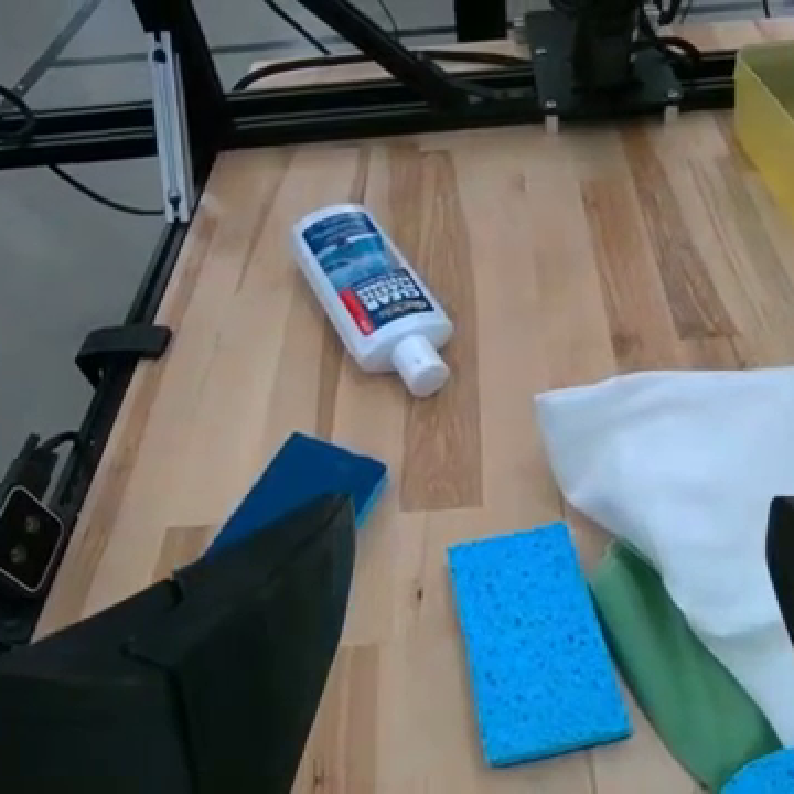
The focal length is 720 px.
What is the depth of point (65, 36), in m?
2.89
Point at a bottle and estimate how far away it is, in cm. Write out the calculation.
Position in the image: (391, 320)
Edge pixels: (336, 328), (413, 273)
Size in the image = √((413 - 336)² + (328 - 273)²) = 95 px
Real size ≈ 6.3 cm
Distance = focal length · real size / size in the image = 720 · 6.3 / 95 = 47.7 cm
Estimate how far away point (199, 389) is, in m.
0.46
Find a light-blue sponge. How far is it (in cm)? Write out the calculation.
Position in the image: (548, 698)
Edge pixels: (512, 535), (559, 752)
Size in the image = √((559 - 512)² + (752 - 535)²) = 222 px
Real size ≈ 10.3 cm
Distance = focal length · real size / size in the image = 720 · 10.3 / 222 = 33.4 cm
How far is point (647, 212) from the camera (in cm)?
56.1
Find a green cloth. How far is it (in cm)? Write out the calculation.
Position in the image: (700, 706)
Edge pixels: (634, 692), (700, 643)
Size in the image = √((700 - 634)² + (692 - 643)²) = 82 px
Real size ≈ 3.8 cm
Distance = focal length · real size / size in the image = 720 · 3.8 / 82 = 33.4 cm
